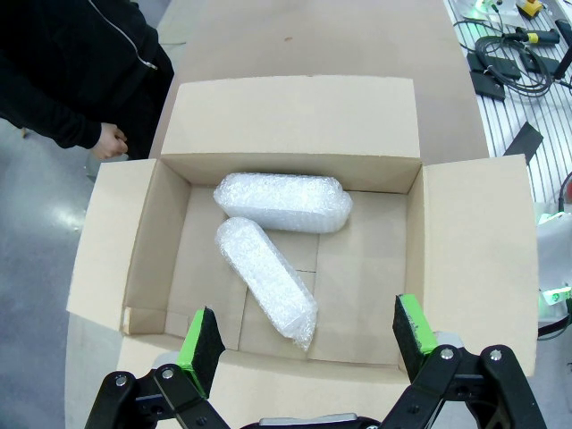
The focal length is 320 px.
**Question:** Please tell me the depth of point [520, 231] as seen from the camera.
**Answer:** Depth: 10.9 in.

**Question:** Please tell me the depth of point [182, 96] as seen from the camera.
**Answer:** Depth: 17.4 in.

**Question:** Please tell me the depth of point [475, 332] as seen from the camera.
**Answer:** Depth: 10.8 in.

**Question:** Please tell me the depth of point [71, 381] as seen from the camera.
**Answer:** Depth: 54.1 in.

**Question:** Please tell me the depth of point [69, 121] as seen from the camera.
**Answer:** Depth: 22.3 in.

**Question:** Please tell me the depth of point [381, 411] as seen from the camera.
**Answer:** Depth: 11.0 in.

